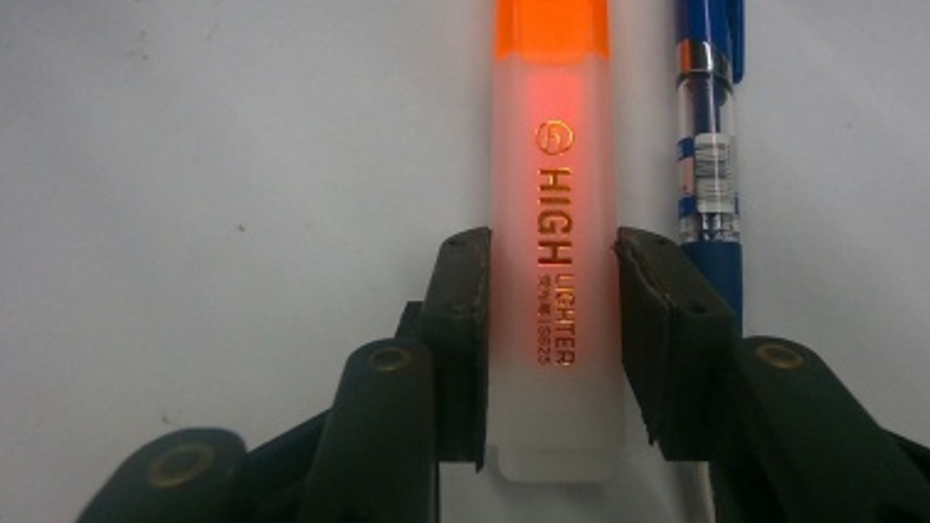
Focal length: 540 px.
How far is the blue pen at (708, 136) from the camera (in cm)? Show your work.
Actual span ≈ 1.1 cm
Endpoints: (679, 136), (733, 136)
Apparent span = 733 - 679 = 54 px
Distance = focal length * actual span / apparent span = 540 * 1.1 / 54 = 11.0 cm
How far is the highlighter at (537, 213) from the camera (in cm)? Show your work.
Actual span ≈ 2.0 cm
Endpoints: (492, 213), (615, 213)
Apparent span = 615 - 492 = 123 px
Distance = focal length * actual span / apparent span = 540 * 2.0 / 123 = 8.8 cm
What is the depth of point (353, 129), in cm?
11.7
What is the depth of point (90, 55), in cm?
12.1
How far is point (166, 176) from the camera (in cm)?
11.6
